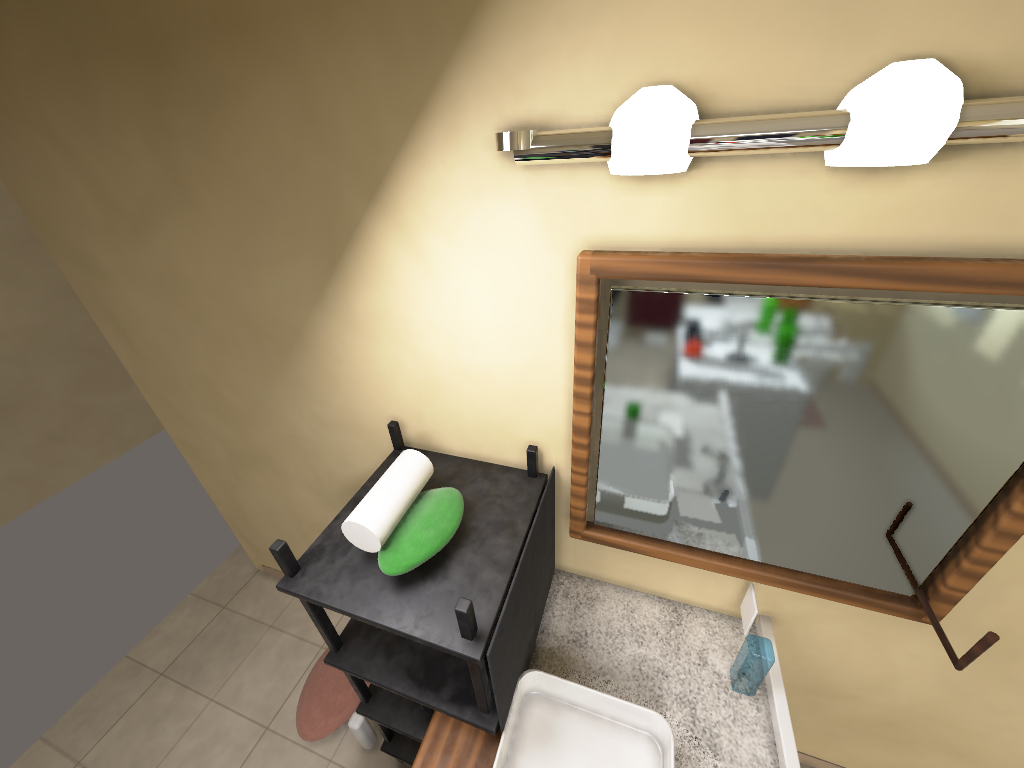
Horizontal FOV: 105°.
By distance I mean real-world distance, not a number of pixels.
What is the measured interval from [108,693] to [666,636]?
2.72 meters

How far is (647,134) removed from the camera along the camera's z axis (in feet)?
2.16

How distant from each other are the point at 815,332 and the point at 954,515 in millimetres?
541

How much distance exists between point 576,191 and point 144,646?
10.258ft

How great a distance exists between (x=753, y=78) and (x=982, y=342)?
59.5 cm

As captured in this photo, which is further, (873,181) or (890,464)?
(890,464)

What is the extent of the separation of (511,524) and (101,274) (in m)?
1.75

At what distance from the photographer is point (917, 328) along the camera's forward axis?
2.294 feet

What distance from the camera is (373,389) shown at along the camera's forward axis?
130.0 cm

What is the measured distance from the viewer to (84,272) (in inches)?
58.44

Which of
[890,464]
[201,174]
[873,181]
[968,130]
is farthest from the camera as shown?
[201,174]

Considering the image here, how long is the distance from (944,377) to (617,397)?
58.9cm

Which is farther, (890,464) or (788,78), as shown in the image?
(890,464)

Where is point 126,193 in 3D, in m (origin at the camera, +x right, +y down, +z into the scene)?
(-1.175, -0.581, 1.205)

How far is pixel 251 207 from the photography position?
3.546ft

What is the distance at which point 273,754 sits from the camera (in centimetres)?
174.1

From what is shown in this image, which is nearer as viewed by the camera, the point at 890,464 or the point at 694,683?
the point at 890,464

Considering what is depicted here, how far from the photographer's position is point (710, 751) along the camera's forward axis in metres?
1.02

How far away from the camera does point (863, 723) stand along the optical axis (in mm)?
1370

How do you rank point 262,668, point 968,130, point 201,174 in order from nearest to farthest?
point 968,130 < point 201,174 < point 262,668

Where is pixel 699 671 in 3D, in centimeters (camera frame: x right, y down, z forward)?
(55.8, 85.6, 117.7)

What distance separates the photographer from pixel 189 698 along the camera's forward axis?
194.1 cm

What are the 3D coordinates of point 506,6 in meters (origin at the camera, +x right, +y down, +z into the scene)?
(-0.010, -0.654, 0.685)
